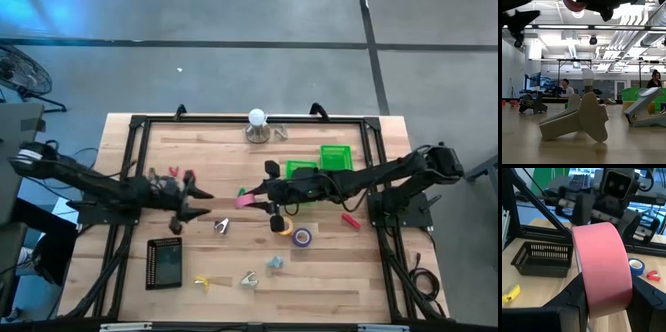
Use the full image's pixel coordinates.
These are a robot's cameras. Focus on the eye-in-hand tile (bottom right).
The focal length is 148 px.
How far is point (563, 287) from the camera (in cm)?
40.8
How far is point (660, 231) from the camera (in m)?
2.557
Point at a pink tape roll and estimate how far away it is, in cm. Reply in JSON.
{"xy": [602, 265], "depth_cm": 7.8}
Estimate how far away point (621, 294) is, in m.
0.079
